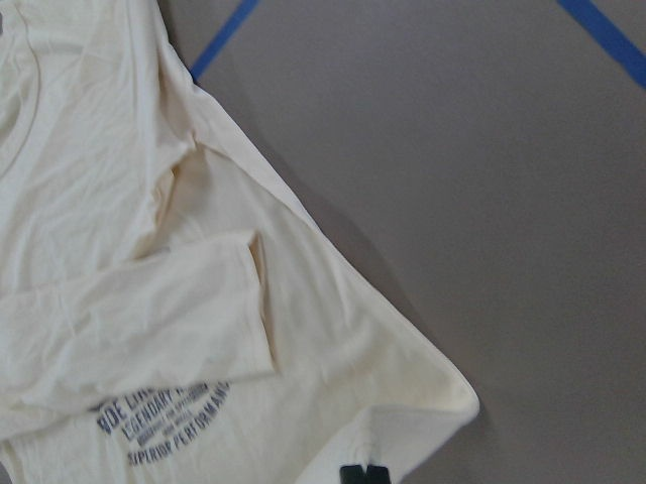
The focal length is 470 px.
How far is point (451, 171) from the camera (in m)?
0.255
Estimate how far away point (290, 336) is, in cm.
30.0
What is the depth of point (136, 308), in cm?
34.4
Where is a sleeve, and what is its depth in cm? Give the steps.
Location: (165, 320)
Opposite edges: (112, 268), (141, 386)
Size in pixels = √((141 − 112)² + (386 − 268)²) = 122 px
Actual size ≈ 9.1 cm
Depth = focal length × actual size ÷ size in pixels = 470 × 9.1 ÷ 122 = 35.1 cm
